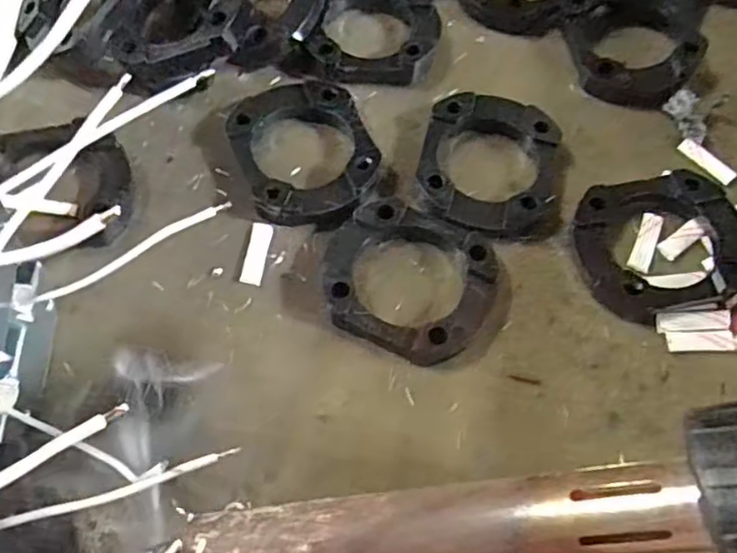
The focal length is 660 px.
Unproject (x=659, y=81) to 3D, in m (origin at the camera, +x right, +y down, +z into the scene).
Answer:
(0.114, -0.077, 0.257)

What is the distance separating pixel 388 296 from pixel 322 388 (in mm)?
40

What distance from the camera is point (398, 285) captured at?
0.228 m

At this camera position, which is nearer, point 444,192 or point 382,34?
point 444,192

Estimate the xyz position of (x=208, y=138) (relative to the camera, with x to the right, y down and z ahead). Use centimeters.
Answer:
(-6.2, -5.3, 25.1)

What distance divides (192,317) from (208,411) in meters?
0.033

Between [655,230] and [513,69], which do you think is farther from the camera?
[513,69]

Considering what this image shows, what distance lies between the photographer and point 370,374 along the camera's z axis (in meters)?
0.213

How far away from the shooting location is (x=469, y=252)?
22.2cm

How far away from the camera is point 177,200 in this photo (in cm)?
23.9

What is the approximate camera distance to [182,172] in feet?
0.801

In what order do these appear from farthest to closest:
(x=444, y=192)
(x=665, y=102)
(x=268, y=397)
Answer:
(x=665, y=102) > (x=444, y=192) > (x=268, y=397)

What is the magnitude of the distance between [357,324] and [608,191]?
0.103 metres

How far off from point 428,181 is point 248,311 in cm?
7.8

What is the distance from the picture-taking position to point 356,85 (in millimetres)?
265

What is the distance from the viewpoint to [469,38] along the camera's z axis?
11.00 inches

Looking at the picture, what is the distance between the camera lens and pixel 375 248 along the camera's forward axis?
23.4 centimetres

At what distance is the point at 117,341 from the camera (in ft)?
0.703

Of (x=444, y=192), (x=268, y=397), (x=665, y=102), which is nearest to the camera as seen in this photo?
(x=268, y=397)

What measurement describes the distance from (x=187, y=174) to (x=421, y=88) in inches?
3.90

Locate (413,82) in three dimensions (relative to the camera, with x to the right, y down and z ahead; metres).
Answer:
(0.018, -0.079, 0.267)

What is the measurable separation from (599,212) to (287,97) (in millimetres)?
122

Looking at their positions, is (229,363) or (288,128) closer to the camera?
(229,363)
